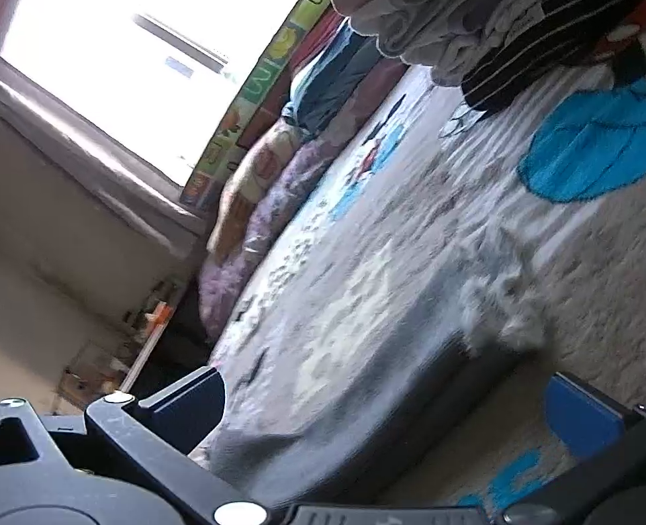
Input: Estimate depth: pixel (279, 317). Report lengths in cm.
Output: 68.6 cm
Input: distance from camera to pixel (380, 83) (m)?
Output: 1.162 m
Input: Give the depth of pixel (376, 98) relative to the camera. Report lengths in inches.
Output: 46.0 in
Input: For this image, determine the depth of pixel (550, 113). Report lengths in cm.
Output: 26.3 cm
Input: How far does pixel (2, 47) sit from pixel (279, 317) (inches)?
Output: 84.8 in
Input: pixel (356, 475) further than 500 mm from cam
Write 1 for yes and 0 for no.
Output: 0
